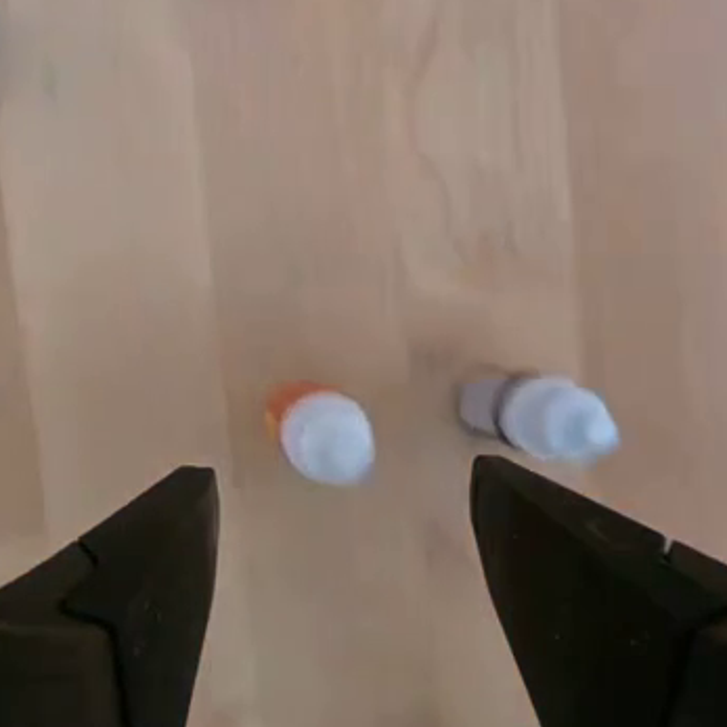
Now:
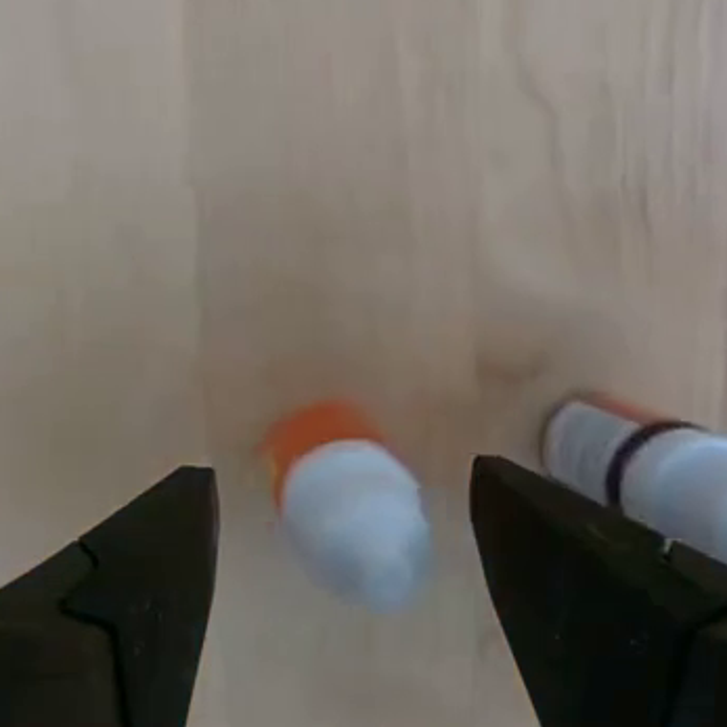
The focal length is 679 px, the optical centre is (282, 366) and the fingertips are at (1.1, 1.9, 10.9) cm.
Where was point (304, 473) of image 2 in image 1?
[293, 414]
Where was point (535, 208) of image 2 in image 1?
[438, 247]
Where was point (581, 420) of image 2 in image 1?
[479, 380]
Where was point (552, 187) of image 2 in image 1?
[448, 233]
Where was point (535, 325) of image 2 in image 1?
[444, 321]
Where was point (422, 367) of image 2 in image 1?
[369, 353]
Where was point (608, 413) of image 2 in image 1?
[495, 374]
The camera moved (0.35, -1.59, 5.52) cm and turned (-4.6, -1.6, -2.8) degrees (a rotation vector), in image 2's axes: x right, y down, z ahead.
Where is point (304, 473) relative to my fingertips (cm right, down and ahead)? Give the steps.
Match in image 1: (293, 414)
Lens distortion: small
With the camera's turn undone = (293, 414) rotated by (4.6, 1.6, 2.8) degrees = (311, 360)
Parallax in y = 360 - 473 = -113 px
Pixels from centre = 360 - 366 = -6 px
Depth = (focal length · move down - pixels from centre · move ahead) / parallax = (679 · (-1.59) - (-6) · 5.52) / (-113) = (-1079.61 - (-33.12)) / (-113) = -1046.49 / (-113) = 9.3 cm
Right of the camera = (x - centre x) · depth / focal length = (304 - 282) · 9.3 / 679 = 0.3 cm
Down from the camera = (y - centre y) · depth / focal length = (473 - 366) · 9.3 / 679 = 1.5 cm
From the fingertips = (right, down, depth) - fingertips = (0.3, 1.5, 9.3) - (1.1, 1.9, 10.9) = (-0.8, -0.4, -1.6) cm
Would closing now pinch that exact spot? yes
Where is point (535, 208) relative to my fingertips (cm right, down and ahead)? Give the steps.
Match in image 1: (438, 247)
Lens distortion: small
With the camera's turn undone = (438, 247) rotated by (4.6, 1.6, 2.8) degrees = (468, 197)
Parallax in x = 468 - 535 = -67 px
Pixels from centre = 468 - 282 = 186 px
Depth = (focal length · move right - pixels from centre · move ahead) / parallax = (679 · 0.35 - 186 · 5.52) / (-67) = (237.65 - 1026.72) / (-67) = -789.07 / (-67) = 11.8 cm
Right of the camera = (x - centre x) · depth / focal length = (535 - 282) · 11.8 / 679 = 4.4 cm
Down from the camera = (y - centre y) · depth / focal length = (208 - 366) · 11.8 / 679 = -2.7 cm
From the fingertips = (right, down, depth) - fingertips = (4.4, -2.7, 11.8) - (1.1, 1.9, 10.9) = (3.3, -4.6, 0.9) cm
Would closing now pinch that exact spot? no
